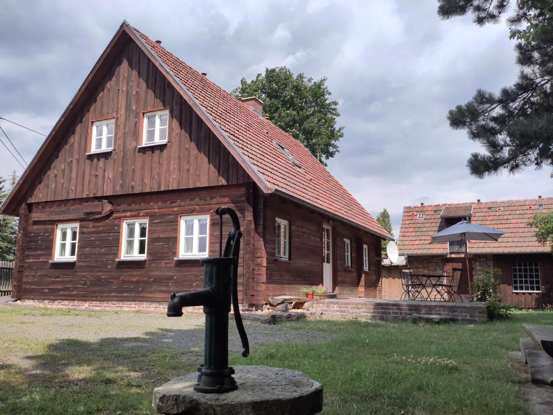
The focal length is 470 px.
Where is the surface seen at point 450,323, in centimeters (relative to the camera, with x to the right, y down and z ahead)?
(395, 262, 1076)

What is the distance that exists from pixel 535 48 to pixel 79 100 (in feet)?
42.8

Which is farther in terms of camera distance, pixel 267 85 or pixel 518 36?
pixel 267 85

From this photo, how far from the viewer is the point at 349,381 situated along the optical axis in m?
4.25

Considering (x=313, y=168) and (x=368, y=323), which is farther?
(x=313, y=168)

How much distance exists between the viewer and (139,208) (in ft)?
44.8

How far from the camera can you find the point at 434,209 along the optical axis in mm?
24984

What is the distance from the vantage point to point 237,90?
1300 inches

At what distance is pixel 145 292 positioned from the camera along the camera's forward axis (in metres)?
13.1

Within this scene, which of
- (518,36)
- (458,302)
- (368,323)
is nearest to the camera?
(518,36)

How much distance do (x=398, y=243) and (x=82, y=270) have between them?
14.9 m

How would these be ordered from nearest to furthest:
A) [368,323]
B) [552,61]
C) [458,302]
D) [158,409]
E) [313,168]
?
[158,409], [552,61], [368,323], [458,302], [313,168]

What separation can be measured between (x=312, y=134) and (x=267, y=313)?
20.7 m

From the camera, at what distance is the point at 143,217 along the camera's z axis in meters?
13.5

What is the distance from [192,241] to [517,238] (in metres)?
15.5

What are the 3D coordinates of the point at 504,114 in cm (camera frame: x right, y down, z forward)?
(279, -113, 580)

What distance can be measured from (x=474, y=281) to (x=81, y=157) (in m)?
14.1

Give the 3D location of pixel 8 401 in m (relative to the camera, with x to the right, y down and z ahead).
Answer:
(-2.08, 1.50, 3.67)

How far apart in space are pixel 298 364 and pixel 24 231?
43.7 ft

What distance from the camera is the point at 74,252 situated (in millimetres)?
14781

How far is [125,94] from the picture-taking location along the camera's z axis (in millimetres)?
14445

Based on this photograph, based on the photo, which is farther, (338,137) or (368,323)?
(338,137)

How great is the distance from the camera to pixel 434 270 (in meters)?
22.5
